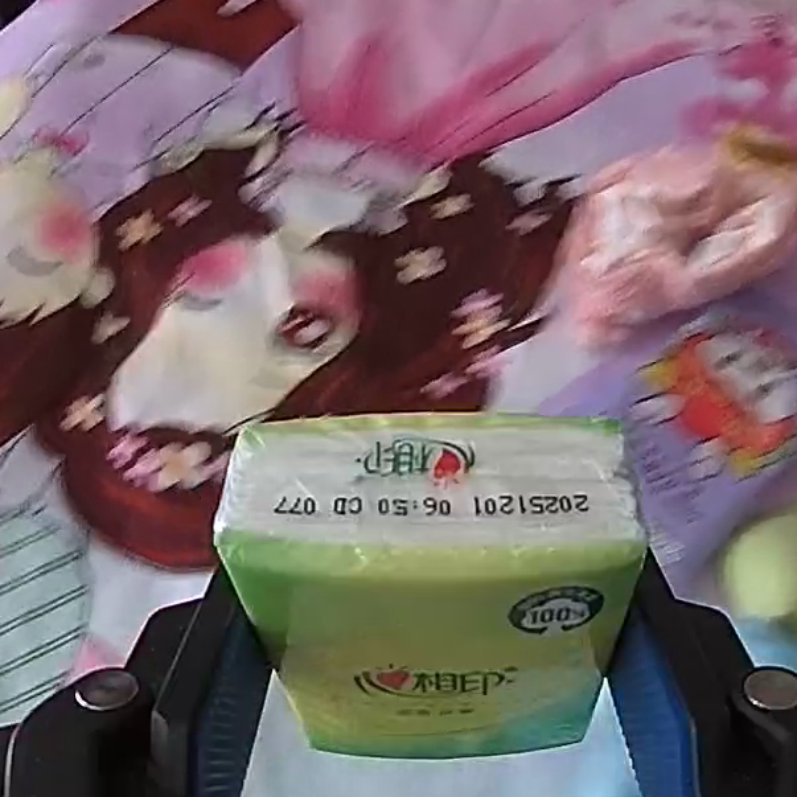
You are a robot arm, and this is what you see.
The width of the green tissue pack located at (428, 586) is 4.8 centimeters.
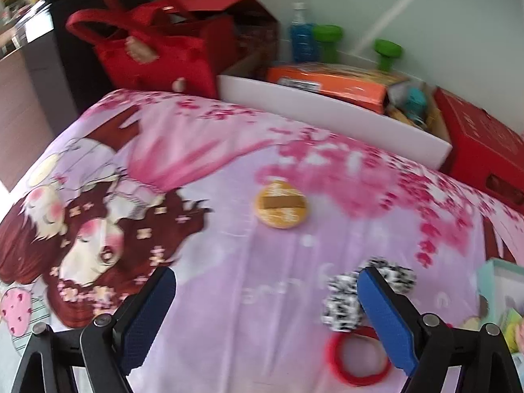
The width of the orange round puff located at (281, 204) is 5.2 centimeters.
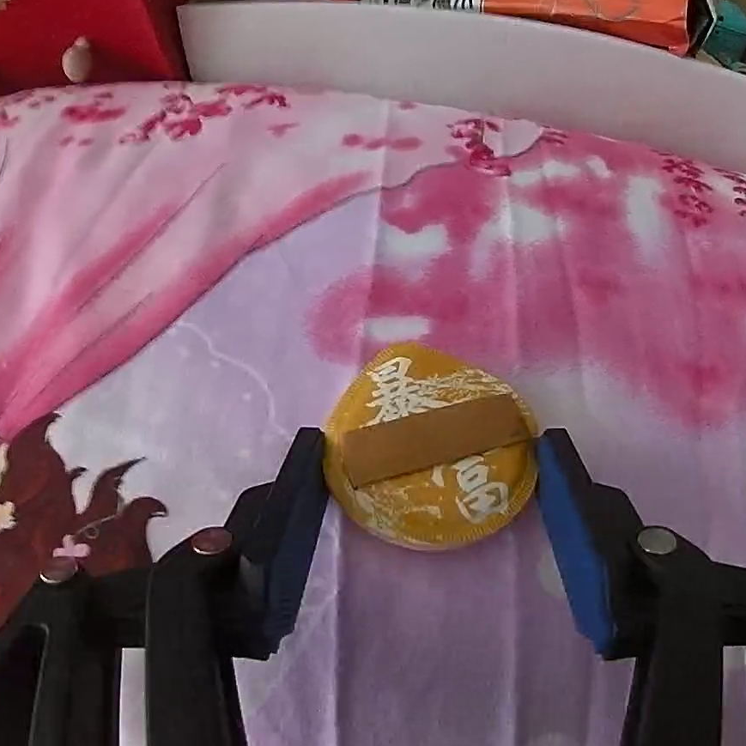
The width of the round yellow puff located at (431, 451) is 5.1 centimeters.
